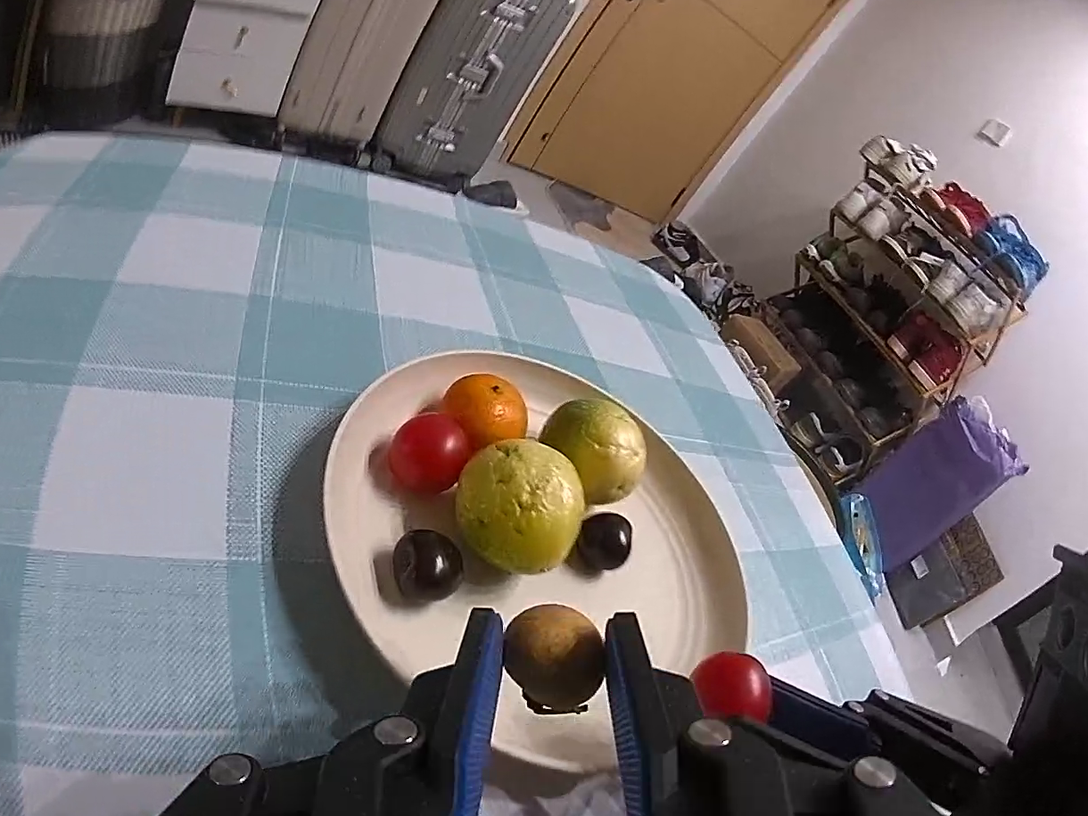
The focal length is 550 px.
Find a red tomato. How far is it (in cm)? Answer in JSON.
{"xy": [432, 447], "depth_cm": 20.4}
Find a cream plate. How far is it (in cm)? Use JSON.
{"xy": [684, 588], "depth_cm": 26.6}
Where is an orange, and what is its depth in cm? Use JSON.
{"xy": [490, 410], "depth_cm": 22.5}
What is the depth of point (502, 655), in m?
0.118
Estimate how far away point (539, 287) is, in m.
0.392
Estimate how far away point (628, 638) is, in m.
0.111
